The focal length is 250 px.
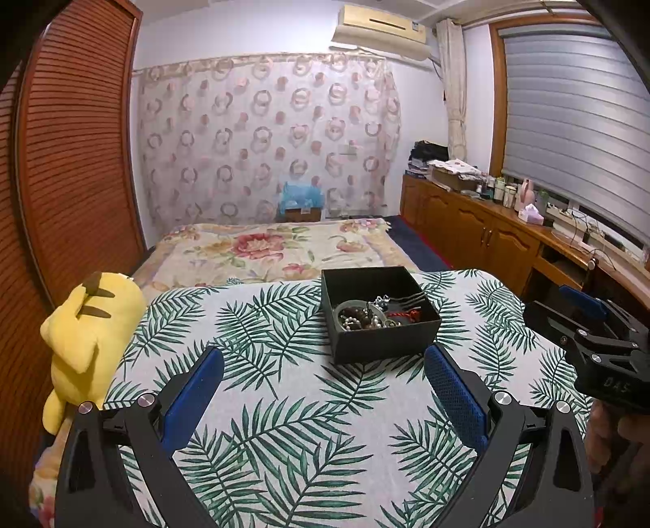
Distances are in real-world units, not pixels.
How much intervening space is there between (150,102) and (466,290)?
245.3 centimetres

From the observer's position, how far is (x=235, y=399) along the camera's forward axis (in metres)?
0.233

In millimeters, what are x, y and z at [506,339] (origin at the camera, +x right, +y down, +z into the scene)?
(282, 98, 304)

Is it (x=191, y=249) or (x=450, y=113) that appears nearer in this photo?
(x=191, y=249)

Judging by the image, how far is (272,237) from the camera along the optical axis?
1301mm

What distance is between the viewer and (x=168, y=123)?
147.9 centimetres

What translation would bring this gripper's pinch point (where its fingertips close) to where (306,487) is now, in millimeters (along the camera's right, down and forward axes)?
(-15, 146, 27)

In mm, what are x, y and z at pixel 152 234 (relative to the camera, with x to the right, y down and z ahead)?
(-1611, -395, 1907)

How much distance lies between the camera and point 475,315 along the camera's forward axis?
0.355m

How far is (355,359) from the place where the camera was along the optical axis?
278mm

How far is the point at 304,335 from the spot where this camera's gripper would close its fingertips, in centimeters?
19.9

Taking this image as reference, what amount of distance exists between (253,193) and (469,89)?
7.188 ft

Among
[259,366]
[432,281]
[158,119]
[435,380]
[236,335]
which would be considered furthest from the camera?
[158,119]

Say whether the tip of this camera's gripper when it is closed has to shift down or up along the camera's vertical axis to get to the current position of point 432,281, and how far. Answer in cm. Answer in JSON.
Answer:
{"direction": "up", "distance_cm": 2.6}

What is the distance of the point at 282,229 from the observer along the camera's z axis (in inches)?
54.78

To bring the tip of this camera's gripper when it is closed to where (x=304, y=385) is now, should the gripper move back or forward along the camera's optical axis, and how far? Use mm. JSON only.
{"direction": "forward", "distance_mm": 124}

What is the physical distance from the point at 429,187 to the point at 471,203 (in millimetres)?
499

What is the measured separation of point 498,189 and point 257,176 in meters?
1.930

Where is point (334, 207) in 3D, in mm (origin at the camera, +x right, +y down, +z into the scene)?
(93, -622, 2208)

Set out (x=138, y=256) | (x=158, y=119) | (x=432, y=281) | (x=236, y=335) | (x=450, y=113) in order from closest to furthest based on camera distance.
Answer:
(x=236, y=335)
(x=432, y=281)
(x=138, y=256)
(x=158, y=119)
(x=450, y=113)

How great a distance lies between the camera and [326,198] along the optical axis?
7.092 feet

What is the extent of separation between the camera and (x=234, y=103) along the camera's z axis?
156.7cm

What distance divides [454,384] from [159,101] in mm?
2426

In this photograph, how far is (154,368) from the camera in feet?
0.820

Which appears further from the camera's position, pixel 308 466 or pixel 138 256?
pixel 138 256

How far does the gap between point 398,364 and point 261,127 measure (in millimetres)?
2062
